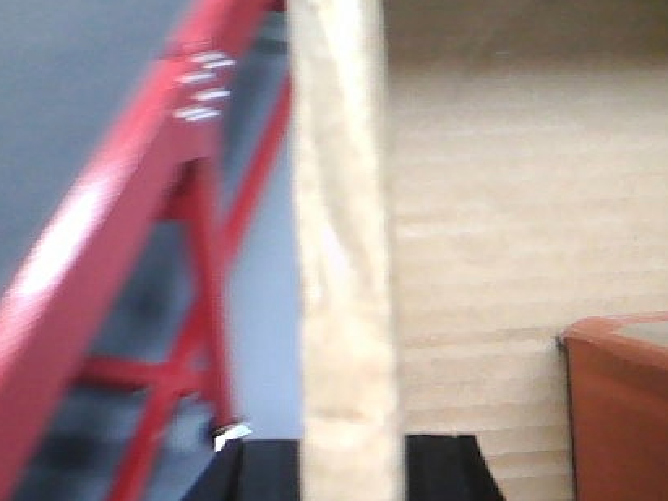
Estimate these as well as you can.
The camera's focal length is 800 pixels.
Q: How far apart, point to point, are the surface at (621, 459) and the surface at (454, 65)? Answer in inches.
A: 5 inches
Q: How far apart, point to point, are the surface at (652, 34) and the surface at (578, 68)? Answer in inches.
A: 1 inch
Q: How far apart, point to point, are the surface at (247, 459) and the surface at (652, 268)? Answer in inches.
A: 8 inches
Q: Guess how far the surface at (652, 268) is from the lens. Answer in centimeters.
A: 26 centimeters
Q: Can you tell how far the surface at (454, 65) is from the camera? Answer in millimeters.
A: 260 millimeters
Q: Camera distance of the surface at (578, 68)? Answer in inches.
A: 10 inches
